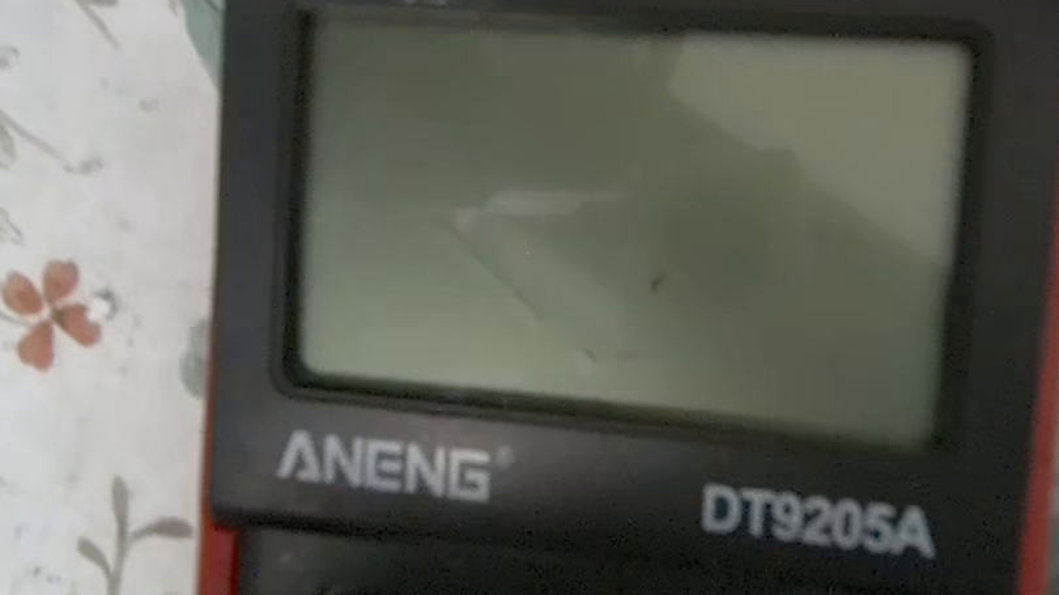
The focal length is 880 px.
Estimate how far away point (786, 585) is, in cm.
7.6
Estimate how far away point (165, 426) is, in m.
0.119
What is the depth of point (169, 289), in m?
0.119
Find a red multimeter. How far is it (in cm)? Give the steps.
Pixel: (651, 111)
Opposite edges: (207, 458), (1046, 505)
Size in pixels = √((1046 - 207)² + (505 - 458)²) = 840 px
Actual size ≈ 7.5 cm
Depth = focal length × actual size / size in pixels = 880 × 7.5 / 840 = 7.9 cm
